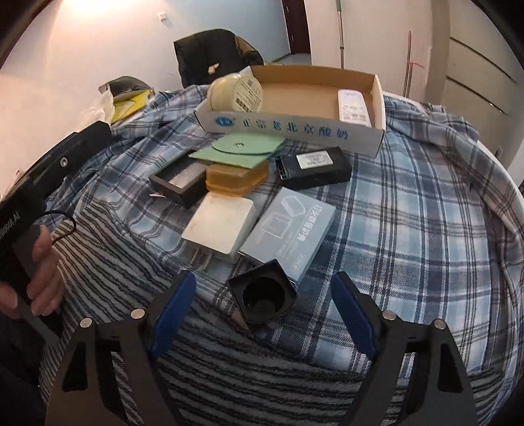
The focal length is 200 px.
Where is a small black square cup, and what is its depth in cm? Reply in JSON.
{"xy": [263, 295], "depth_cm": 10.8}
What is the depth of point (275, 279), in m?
0.102
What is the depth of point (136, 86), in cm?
46.0
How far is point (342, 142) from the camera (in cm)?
19.5
